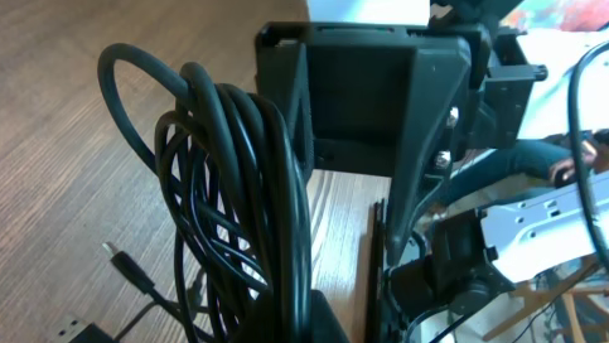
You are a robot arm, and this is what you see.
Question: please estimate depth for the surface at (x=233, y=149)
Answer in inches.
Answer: Roughly 3.6 in.

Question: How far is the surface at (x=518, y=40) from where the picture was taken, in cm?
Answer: Close to 26.1 cm.

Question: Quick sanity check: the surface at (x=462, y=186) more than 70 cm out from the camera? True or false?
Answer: true

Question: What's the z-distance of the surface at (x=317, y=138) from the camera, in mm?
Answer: 195 mm, roughly.

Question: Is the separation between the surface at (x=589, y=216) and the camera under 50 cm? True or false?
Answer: true

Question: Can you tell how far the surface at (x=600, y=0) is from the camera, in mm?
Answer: Approximately 2334 mm.

